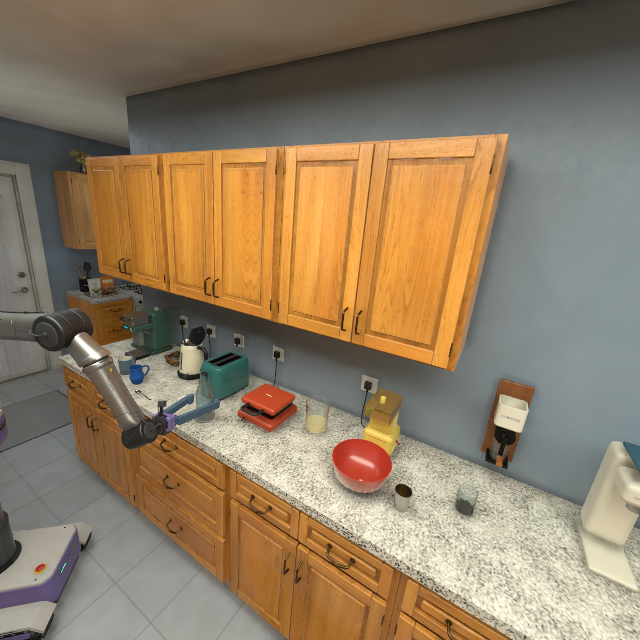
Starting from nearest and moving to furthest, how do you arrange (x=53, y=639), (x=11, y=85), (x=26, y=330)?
(x=26, y=330), (x=53, y=639), (x=11, y=85)

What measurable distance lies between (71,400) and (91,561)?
0.962 meters

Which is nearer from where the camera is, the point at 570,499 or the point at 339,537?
the point at 339,537

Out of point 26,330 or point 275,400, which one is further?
point 275,400

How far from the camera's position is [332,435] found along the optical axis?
148.5cm

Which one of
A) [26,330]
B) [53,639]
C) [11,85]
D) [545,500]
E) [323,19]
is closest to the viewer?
[26,330]

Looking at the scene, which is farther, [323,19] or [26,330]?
[323,19]

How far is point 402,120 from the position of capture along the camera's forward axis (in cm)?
124.1

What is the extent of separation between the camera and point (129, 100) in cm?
204.9

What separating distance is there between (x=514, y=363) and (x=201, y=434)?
1.372m

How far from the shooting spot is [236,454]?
4.305ft

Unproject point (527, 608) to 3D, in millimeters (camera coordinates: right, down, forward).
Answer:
(571, 794, 850)

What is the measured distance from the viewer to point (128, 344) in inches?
90.05

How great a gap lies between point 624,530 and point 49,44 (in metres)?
3.054

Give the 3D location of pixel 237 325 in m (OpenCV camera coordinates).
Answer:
(-0.528, 0.035, 1.974)

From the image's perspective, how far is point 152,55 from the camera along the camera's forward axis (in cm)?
148.4

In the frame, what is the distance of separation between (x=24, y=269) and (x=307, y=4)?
12.439ft

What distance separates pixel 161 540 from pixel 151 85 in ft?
8.896

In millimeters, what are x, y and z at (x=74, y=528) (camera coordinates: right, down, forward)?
(-1293, 1098, 1626)

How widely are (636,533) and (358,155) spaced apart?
1661 millimetres

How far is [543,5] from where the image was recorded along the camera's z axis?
0.962m

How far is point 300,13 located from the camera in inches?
43.18

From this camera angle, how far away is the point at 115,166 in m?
1.745
